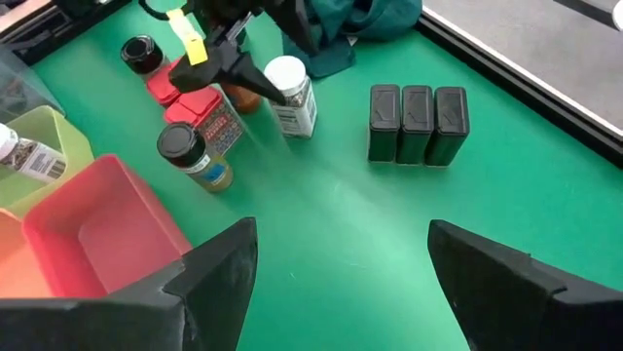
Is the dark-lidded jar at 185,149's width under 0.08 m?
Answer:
yep
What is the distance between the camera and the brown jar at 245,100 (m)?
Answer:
approximately 0.425 m
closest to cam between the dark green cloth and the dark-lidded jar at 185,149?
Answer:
the dark-lidded jar
